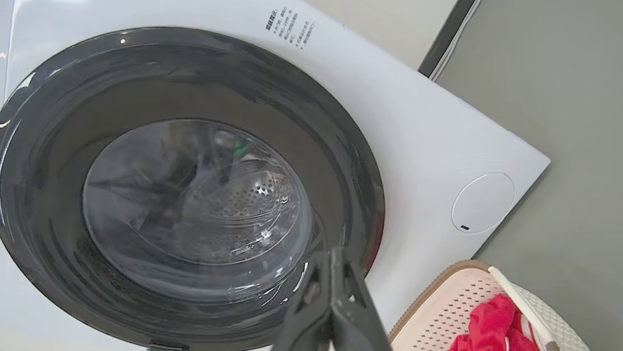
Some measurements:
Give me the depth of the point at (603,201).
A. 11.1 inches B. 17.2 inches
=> B.
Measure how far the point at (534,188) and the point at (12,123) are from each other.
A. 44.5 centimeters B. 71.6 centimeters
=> B.
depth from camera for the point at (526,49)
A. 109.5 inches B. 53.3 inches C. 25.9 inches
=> C.
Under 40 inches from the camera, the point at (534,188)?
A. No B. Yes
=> B.
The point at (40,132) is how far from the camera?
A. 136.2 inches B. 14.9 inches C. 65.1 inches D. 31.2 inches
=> B.
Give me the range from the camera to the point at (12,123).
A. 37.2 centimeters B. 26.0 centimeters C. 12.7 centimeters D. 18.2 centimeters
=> A.
